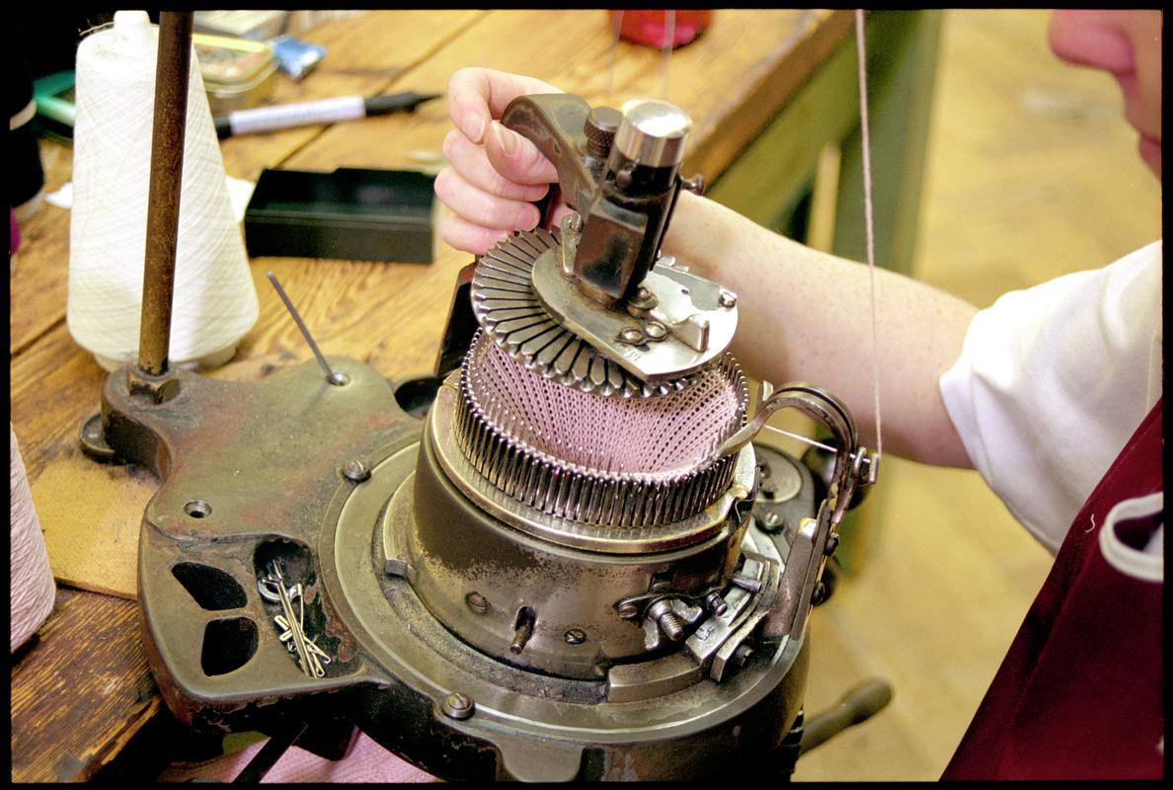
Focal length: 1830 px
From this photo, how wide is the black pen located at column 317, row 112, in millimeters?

I'd say 13 mm.

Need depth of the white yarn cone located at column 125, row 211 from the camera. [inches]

It's about 35.2 in away.

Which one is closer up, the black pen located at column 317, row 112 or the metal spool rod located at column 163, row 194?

It's the metal spool rod.

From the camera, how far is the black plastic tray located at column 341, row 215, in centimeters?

Its depth is about 103.6 cm.

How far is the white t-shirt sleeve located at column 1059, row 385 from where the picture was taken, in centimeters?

It's 94.3 cm away.

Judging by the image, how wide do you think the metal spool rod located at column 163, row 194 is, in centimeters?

1.3 cm or so.

